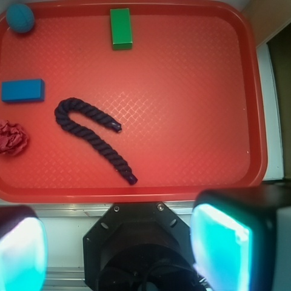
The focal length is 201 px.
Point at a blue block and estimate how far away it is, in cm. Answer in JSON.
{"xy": [23, 90], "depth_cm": 27.9}
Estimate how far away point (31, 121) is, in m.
0.288
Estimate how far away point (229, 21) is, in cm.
29.2
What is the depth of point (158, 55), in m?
0.292
